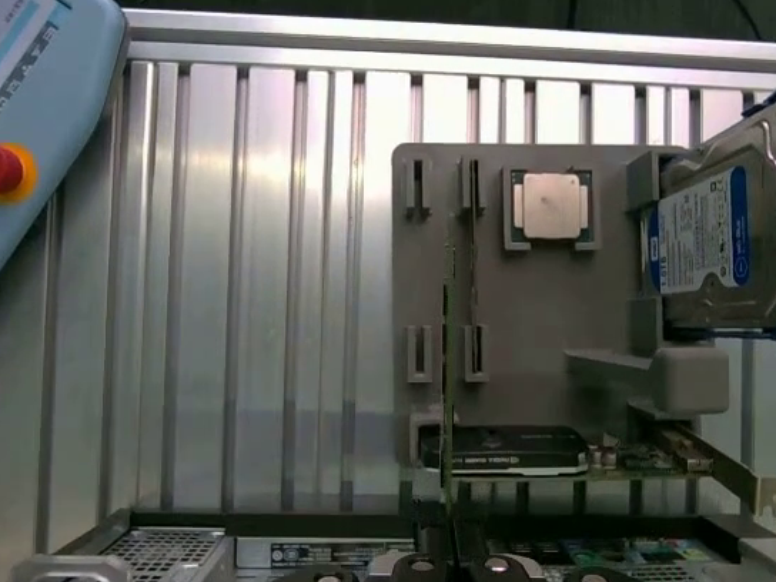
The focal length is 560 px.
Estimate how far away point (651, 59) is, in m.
0.401
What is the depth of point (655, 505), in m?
0.387
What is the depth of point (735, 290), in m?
0.277
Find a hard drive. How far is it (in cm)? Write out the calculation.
Location: (742, 230)
Endpoints: (740, 122), (744, 328)
Size in the image = √((744 - 740)² + (328 - 122)²) = 206 px
Physical size ≈ 10.0 cm
Depth = focal length × physical size / size in the image = 560 × 10.0 / 206 = 27.2 cm
